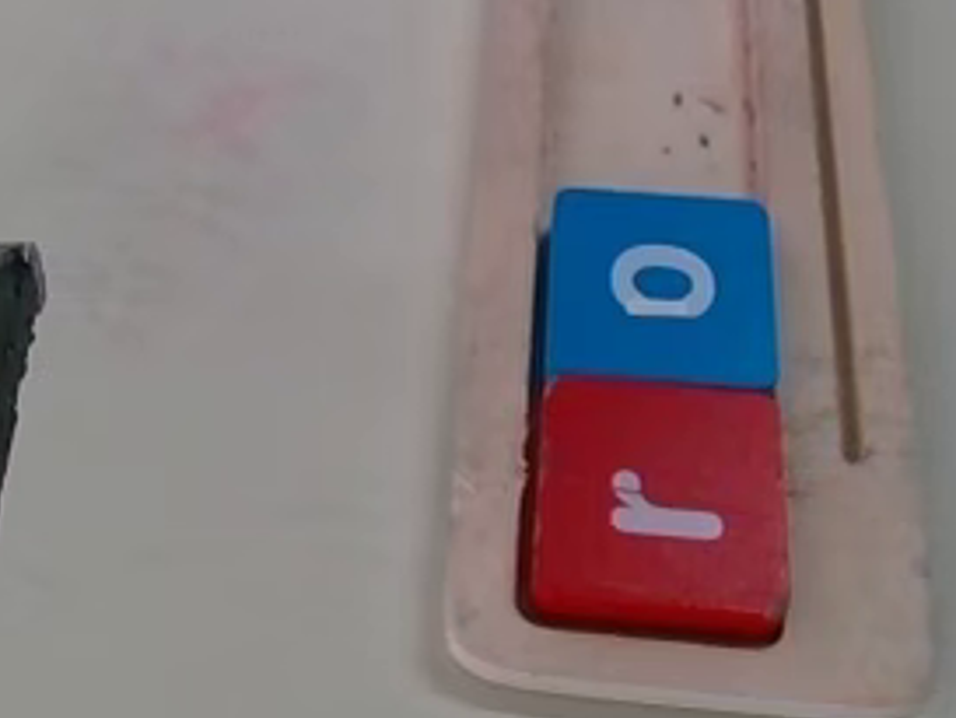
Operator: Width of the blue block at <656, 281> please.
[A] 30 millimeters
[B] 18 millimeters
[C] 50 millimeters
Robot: A
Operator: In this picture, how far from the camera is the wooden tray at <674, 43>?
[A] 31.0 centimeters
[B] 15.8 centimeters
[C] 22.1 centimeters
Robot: C
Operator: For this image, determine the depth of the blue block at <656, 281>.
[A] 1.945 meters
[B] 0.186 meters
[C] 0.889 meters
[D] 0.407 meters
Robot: B
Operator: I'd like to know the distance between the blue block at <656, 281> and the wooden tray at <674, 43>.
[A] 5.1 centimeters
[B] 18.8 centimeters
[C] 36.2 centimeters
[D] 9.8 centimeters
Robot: A
